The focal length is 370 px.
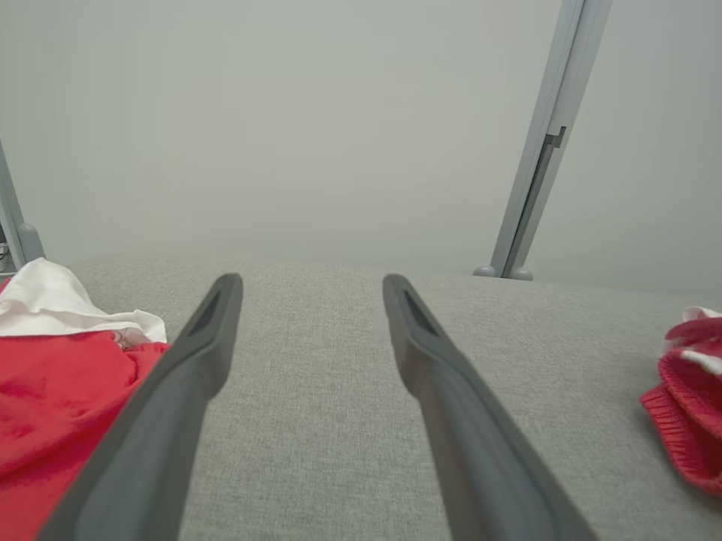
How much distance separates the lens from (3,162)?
63.3 centimetres

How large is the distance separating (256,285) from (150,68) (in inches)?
18.33

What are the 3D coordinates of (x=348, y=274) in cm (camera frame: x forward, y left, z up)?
(40.2, 1.3, -0.5)

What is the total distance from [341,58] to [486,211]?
35.4 cm

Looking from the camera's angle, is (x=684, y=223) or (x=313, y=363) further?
(x=684, y=223)

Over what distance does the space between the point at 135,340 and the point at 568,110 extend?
66.7 centimetres

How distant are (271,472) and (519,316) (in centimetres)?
25.5

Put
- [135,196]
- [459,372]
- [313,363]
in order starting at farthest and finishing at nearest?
[135,196] > [313,363] > [459,372]

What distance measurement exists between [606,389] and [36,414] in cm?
34.9

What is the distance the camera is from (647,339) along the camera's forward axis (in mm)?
332

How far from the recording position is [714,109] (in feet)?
1.917

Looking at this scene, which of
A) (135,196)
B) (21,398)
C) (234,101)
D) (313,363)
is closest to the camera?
(21,398)

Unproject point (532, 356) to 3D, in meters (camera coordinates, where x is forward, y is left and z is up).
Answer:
(0.294, -0.130, -0.066)

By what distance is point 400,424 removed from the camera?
0.225 m

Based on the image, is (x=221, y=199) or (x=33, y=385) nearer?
(x=33, y=385)

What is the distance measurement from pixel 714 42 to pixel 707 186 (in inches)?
8.87

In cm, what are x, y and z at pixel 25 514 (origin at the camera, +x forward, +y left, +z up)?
(14.7, 15.0, -11.1)

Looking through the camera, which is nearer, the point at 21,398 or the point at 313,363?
the point at 21,398

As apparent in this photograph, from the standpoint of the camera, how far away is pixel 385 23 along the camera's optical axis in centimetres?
53.2

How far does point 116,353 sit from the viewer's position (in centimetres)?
20.7

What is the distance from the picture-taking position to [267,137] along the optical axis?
2.000 feet

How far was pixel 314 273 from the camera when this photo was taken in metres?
0.399

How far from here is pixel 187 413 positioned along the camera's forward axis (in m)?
0.067
